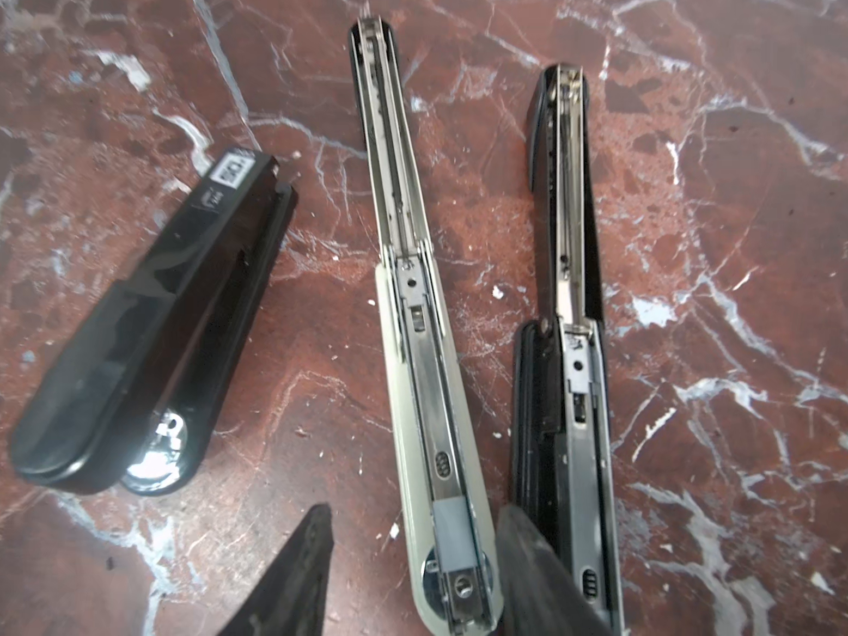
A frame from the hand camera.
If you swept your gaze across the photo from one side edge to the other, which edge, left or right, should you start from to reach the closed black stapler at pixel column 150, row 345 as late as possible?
right
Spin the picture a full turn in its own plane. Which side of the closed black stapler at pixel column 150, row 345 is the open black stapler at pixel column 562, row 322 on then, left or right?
right
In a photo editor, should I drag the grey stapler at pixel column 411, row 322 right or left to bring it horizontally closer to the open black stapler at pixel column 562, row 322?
right
